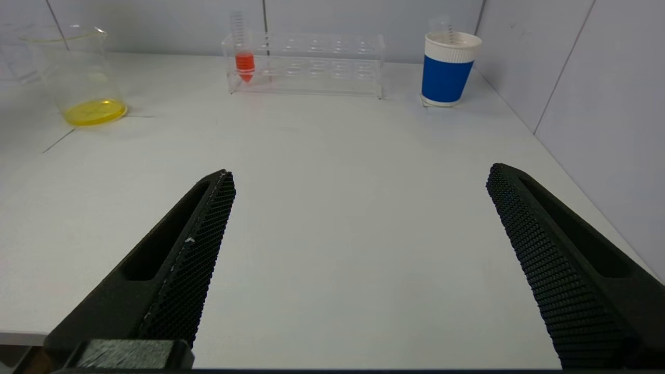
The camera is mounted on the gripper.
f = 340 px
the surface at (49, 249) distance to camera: 0.27 m
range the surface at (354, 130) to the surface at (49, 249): 0.33 m
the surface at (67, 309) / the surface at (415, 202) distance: 0.29 m
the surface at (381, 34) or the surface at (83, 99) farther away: the surface at (381, 34)
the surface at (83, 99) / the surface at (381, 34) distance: 0.50 m
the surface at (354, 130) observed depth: 0.44 m
